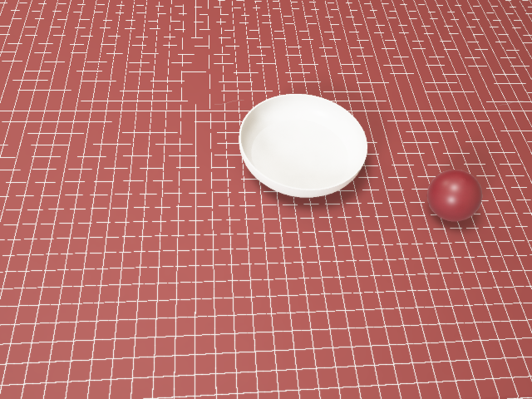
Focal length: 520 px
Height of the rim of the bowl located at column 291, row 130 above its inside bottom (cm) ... 1.9
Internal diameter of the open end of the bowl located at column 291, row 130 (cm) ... 10.0
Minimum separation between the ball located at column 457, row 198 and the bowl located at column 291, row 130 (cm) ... 5.3
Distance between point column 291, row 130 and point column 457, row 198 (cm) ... 14.6
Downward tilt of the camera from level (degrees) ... 54
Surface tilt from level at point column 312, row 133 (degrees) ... 0
